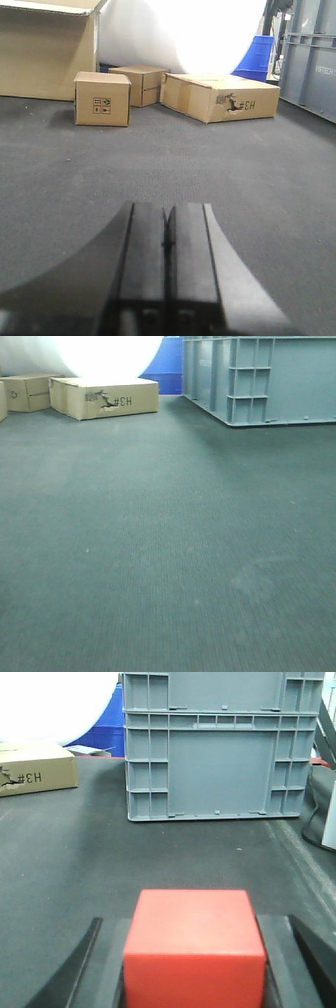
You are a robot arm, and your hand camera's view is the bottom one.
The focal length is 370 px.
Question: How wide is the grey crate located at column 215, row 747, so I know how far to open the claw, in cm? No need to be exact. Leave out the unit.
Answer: 22

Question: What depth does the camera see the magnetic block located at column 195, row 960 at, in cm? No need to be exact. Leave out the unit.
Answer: 9

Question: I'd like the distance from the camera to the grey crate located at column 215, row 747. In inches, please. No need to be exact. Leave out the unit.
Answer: 30

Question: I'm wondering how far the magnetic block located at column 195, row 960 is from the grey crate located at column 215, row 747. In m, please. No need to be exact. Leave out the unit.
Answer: 0.71

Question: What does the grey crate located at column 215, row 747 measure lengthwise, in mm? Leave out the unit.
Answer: 384

